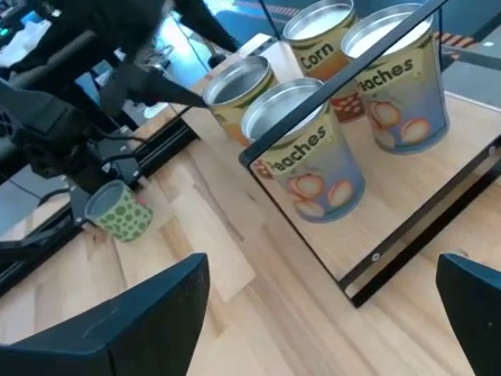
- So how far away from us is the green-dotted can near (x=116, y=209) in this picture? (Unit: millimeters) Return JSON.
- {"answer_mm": 461}
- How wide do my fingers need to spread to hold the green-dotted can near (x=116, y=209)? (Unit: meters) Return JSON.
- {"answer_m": 0.058}
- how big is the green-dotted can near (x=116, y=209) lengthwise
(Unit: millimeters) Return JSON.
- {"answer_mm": 82}
